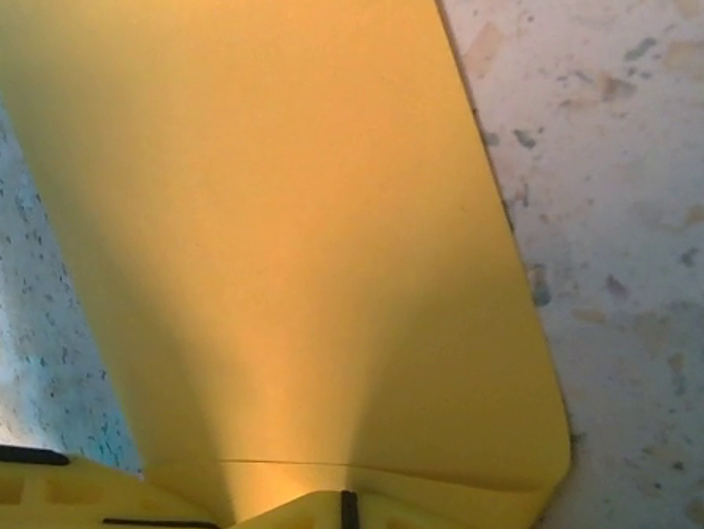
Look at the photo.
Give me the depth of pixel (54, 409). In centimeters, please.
about 15.6 cm
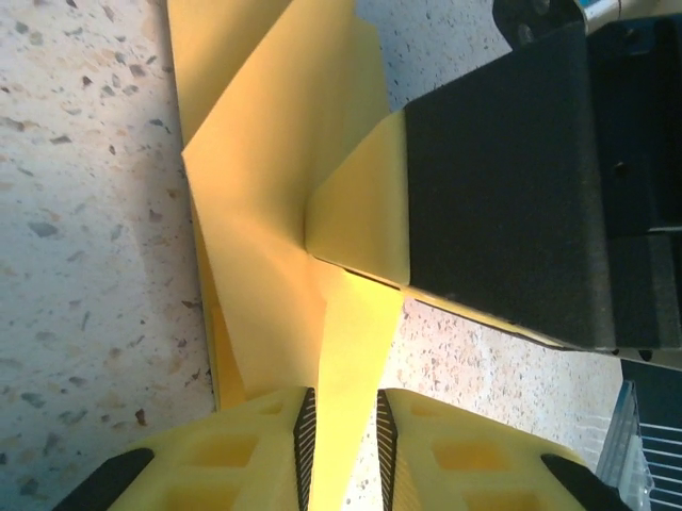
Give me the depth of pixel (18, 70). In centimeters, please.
about 7.6 cm
